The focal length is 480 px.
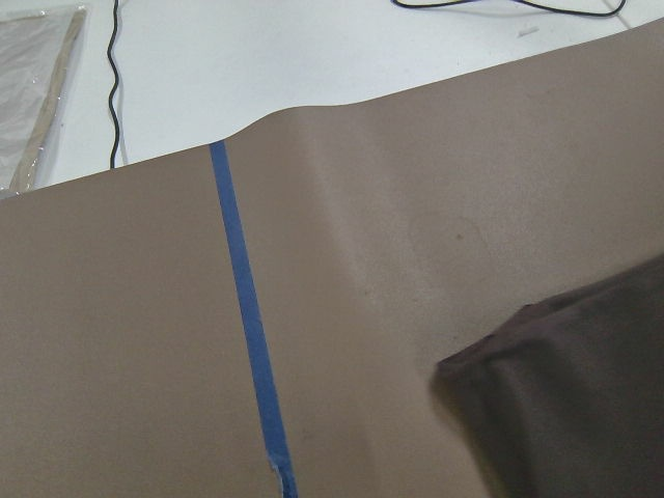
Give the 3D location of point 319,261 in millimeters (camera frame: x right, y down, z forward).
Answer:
(-8, 6, 269)

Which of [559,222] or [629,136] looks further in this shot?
[629,136]

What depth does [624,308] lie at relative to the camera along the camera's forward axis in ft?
0.79

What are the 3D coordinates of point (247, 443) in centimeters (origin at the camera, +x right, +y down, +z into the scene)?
(-4.0, 9.0, 22.6)

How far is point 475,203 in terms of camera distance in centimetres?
27.7

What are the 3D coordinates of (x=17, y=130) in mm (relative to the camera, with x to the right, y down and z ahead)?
(-313, -121, 476)

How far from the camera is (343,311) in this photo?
0.25 m

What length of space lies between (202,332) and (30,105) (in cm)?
39.1

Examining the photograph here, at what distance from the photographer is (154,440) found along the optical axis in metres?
0.23

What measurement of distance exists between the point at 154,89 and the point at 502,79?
353 mm

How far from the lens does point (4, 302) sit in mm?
277

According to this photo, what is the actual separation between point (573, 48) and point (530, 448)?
26.6 centimetres

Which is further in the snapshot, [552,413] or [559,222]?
[559,222]

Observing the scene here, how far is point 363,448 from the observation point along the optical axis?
22.0 cm

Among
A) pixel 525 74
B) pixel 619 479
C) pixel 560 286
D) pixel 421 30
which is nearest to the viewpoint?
pixel 619 479

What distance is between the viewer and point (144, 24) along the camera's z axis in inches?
21.91

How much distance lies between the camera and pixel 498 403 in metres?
0.22

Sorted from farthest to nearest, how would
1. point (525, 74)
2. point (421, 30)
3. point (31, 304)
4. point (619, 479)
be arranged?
point (421, 30)
point (525, 74)
point (31, 304)
point (619, 479)

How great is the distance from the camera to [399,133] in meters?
0.31

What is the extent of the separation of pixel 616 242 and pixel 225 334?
0.700 feet

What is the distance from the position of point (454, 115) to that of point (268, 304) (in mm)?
170

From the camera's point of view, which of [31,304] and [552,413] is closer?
[552,413]

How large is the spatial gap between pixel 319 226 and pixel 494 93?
0.15 metres
